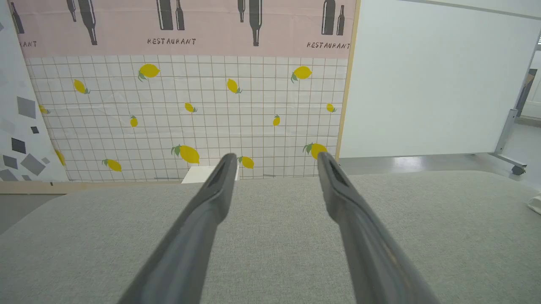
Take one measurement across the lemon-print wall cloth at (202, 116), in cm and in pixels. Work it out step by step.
True size ≈ 127.6 cm
Edges: (44, 118), (340, 116)
Size in the image = sqrt((340 - 44)^2 + (118 - 116)^2) = 296 px
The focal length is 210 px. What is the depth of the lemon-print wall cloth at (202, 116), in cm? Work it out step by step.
Depth = focal length * true size / size in the image = 210 * 127.6 / 296 = 90.5 cm
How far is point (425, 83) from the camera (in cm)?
107.6
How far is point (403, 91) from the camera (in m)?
1.084
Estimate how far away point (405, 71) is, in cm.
104.3
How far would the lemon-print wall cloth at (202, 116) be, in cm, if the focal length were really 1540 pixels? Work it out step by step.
Depth = focal length * true size / size in the image = 1540 * 127.6 / 296 = 663.9 cm
